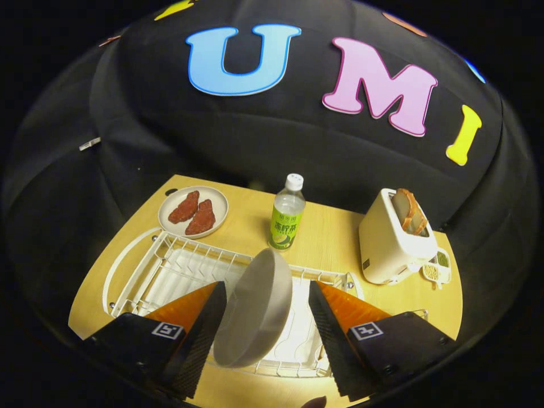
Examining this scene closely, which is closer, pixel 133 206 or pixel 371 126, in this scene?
pixel 371 126

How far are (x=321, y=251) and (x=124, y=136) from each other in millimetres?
872

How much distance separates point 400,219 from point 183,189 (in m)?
0.585

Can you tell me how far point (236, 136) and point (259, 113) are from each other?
0.110 metres

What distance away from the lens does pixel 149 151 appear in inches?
24.29

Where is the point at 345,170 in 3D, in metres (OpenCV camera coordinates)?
(0.233, -0.122, 0.547)

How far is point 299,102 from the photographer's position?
16.73 inches

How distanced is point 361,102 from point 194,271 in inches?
24.64

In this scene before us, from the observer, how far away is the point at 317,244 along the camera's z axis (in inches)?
17.45

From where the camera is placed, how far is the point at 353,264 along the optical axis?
0.395 m

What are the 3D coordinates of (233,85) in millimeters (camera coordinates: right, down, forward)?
(-107, -377, 407)

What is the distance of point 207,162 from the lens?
61.4 centimetres

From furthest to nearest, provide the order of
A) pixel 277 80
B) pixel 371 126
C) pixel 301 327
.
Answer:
pixel 371 126 > pixel 277 80 > pixel 301 327

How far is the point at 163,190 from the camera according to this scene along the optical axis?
0.566m

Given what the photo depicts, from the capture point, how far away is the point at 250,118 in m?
0.478

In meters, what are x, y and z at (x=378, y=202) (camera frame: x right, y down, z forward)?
(0.258, -0.008, 0.397)

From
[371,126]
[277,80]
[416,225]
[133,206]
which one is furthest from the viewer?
[133,206]

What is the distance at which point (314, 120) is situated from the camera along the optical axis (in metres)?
0.456

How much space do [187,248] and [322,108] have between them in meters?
0.527

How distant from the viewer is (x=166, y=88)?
410 mm

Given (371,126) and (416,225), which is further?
(371,126)

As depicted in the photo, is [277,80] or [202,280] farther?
[277,80]

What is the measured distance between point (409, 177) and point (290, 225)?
1.619 ft
